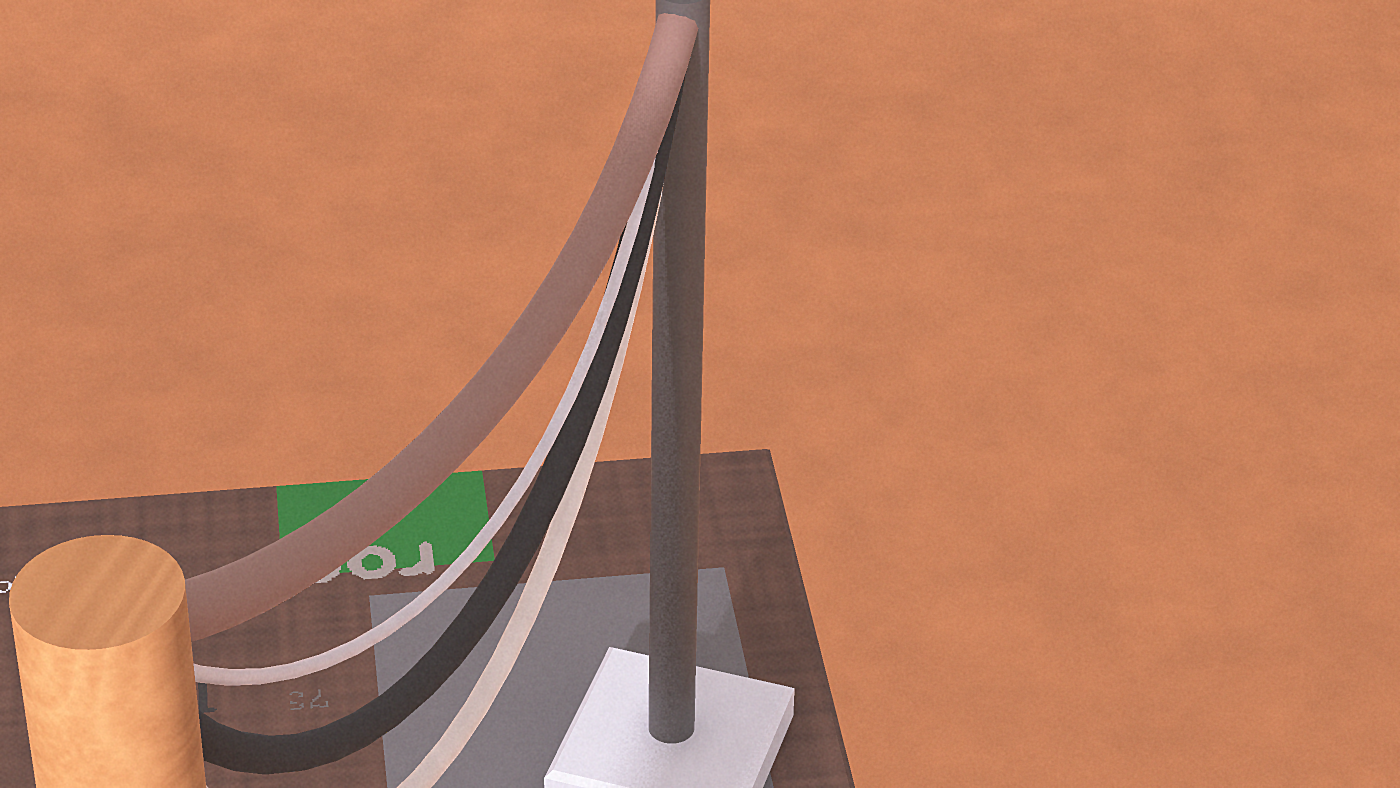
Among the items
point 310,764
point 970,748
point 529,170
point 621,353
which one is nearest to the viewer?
point 310,764

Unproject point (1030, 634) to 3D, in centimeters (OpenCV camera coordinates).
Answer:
(19.5, 14.2, 195.2)

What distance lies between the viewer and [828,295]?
7.275ft

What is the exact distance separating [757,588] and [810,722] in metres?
0.062

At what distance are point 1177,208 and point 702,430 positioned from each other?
0.418m

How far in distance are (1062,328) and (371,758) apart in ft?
4.174

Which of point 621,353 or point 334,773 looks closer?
point 621,353

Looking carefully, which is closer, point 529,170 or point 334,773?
point 334,773

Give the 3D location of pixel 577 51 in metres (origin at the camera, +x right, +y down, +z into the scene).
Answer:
(-0.091, -0.254, 2.455)

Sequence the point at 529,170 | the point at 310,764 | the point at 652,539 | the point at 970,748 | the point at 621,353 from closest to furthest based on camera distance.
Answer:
the point at 310,764
the point at 621,353
the point at 652,539
the point at 970,748
the point at 529,170

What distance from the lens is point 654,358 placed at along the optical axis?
2.885ft

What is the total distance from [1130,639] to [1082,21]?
27.46 inches

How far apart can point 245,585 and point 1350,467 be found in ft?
5.159

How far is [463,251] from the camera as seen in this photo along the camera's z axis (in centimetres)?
225.1

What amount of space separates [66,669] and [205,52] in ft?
6.435

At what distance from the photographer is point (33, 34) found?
2.461 metres

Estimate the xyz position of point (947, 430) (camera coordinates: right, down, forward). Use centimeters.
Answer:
(15.7, 2.3, 210.4)

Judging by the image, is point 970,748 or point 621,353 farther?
point 970,748

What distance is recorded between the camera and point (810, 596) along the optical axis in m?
1.976

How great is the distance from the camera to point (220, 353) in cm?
215.5

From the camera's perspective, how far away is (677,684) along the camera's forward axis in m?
0.946

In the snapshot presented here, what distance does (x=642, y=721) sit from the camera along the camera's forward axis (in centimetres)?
96.7

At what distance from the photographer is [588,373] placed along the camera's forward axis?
80.0cm
